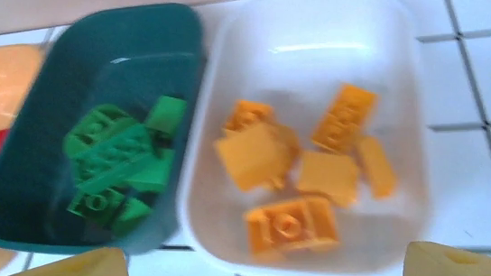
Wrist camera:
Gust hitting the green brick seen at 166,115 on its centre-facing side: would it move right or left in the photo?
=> left
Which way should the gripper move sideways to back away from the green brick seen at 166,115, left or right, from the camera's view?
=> right
